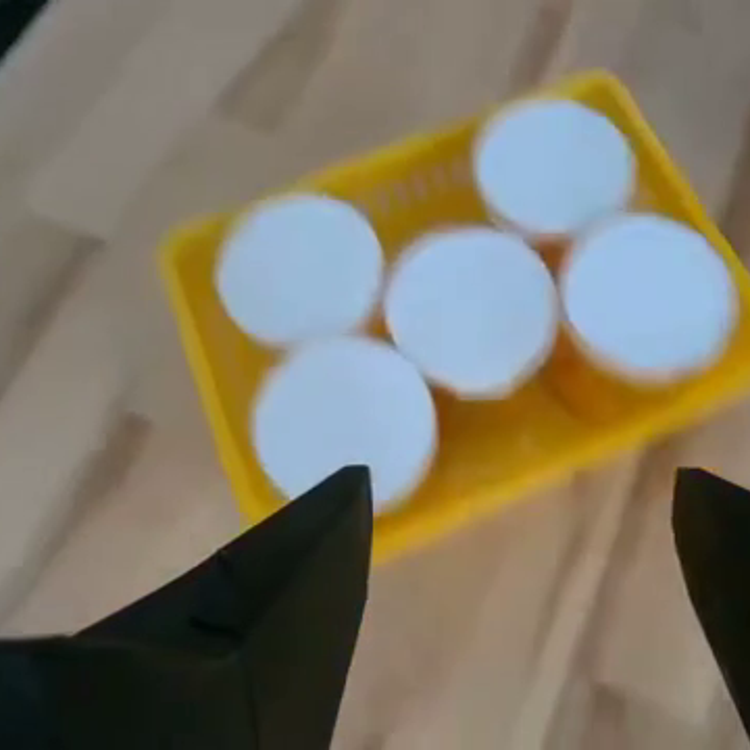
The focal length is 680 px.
> To set a cup down right next to the slotted yellow plastic basket located at column 513, row 446, which side of the image should it go on, right or left?
right
> Which half of the photo would a careless crop have to discard to lose the part of the slotted yellow plastic basket located at column 513, row 446, left or right?
right
